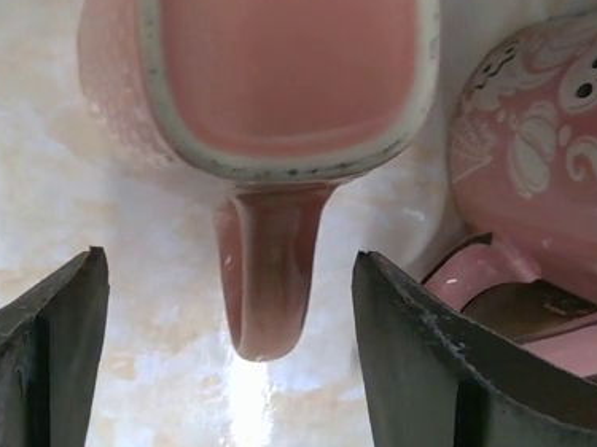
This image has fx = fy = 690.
[request] How much further away from here is point (550, 46) than point (343, 145)? (in centimetres)
[reply] That's about 8.9 cm.
[request] Which one is less deep in the scene, point (276, 376) or point (424, 341)?
[reply] Point (424, 341) is the nearer one.
[request] Tell me how far into the scene point (472, 46) sits, measured from the camera. (in centimetres)
[reply] Somewhere near 22.6 cm.
[request] Is point (338, 368) or is point (548, 66) the farther one from the camera?
[reply] Point (338, 368).
[request] If I drew a straight line from point (472, 46) to point (338, 368), how long would it be? (in centimetres)
[reply] I'd say 11.5 cm.
